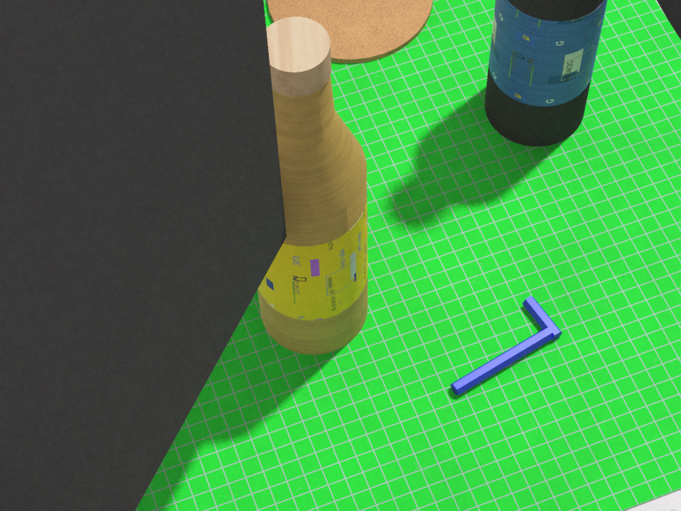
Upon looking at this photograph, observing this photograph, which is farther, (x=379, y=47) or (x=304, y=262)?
(x=379, y=47)

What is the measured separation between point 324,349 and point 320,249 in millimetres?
106

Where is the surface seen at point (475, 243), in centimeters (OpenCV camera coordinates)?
(7.7, -0.7, 84.3)

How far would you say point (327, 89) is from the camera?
0.642m

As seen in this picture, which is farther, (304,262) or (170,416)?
(304,262)

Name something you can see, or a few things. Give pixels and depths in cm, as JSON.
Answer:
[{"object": "hex key", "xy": [514, 351], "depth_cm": 79.9}]

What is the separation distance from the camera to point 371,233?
33.36 inches

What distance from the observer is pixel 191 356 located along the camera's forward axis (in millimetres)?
630

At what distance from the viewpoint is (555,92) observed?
2.726 feet

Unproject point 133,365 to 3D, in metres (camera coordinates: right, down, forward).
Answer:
(-0.079, 0.042, 0.566)

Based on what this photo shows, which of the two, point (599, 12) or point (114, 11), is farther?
point (599, 12)

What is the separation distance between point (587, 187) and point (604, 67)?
8.9 centimetres

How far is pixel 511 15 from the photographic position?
0.790 m

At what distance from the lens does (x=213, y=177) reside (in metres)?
0.575

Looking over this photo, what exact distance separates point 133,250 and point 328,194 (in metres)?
0.175

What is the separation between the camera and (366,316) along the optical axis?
2.687 feet

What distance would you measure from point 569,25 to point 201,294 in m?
0.282

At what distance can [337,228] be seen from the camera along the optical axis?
0.704 m
